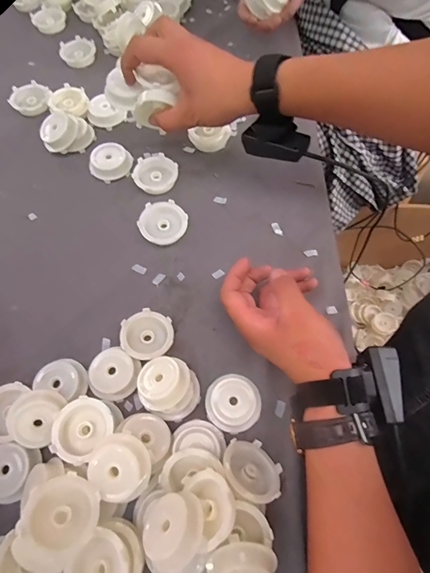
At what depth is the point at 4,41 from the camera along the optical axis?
61.4cm

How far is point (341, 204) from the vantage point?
2.335ft

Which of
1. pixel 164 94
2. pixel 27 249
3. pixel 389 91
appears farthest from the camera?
pixel 27 249

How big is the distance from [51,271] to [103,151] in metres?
0.176

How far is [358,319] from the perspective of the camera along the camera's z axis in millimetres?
976

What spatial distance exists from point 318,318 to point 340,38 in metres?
0.548

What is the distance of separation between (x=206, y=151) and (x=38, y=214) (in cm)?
24.5

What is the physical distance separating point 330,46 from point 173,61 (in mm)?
406

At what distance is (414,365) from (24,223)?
0.507 meters

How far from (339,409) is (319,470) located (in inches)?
1.97

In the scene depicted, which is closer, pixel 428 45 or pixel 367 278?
pixel 428 45

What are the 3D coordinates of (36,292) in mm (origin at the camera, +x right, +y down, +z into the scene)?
(-213, 7, 421)

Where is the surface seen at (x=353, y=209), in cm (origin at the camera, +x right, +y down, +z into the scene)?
(28.7, -16.0, 73.2)

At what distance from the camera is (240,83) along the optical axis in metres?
0.335

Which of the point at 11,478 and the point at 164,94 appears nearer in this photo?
the point at 11,478

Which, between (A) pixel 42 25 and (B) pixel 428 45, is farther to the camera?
(A) pixel 42 25

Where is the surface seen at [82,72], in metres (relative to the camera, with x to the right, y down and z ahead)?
(-0.220, -0.356, 0.585)

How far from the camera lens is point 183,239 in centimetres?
43.9

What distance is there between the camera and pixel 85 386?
0.359 meters

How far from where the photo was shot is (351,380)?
0.960 feet

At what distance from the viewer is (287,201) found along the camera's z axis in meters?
0.463

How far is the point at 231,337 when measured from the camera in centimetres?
39.2

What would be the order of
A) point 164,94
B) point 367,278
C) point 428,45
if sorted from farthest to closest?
point 367,278 > point 164,94 > point 428,45
